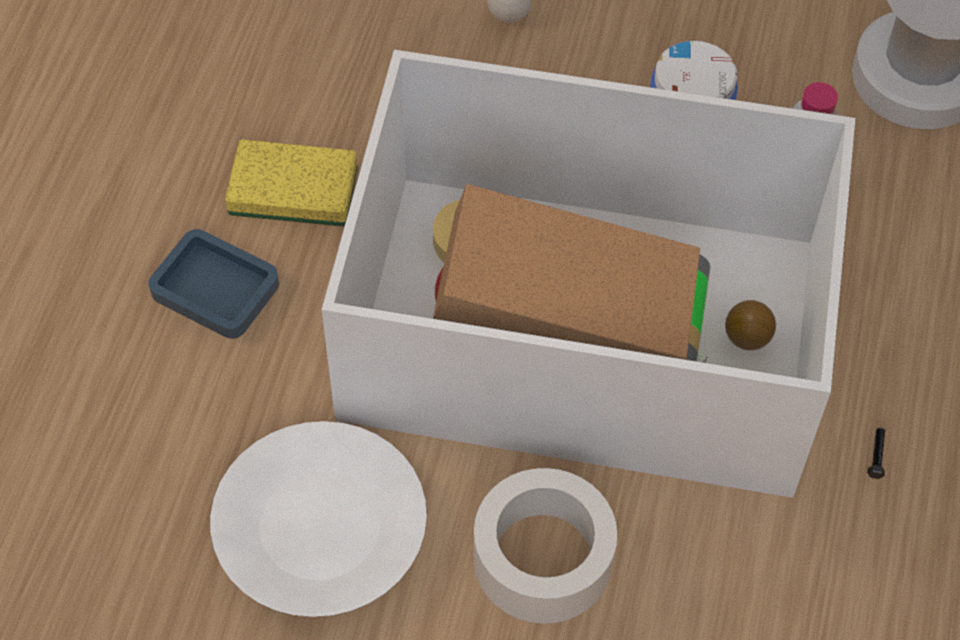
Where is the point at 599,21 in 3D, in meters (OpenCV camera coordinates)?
(0.115, -0.288, 1.697)

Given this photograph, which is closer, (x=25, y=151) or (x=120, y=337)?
(x=120, y=337)

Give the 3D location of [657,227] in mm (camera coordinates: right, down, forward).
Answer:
(158, -82, 1563)

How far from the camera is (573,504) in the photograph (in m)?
1.380

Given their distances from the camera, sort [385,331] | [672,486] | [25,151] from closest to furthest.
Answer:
[385,331], [672,486], [25,151]

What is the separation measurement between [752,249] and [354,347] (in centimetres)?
40.0

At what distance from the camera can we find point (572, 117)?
1471 mm

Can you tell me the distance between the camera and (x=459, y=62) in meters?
1.445

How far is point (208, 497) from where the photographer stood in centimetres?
141.9

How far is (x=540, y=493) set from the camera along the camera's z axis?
1.381 m

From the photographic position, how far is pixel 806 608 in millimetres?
1372

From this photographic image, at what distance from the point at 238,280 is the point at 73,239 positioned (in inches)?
6.13

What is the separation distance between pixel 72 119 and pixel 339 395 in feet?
1.362

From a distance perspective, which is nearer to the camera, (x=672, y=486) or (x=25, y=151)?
(x=672, y=486)

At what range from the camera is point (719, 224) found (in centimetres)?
155.8

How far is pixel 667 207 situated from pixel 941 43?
0.286m

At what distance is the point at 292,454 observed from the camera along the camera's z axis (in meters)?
1.428
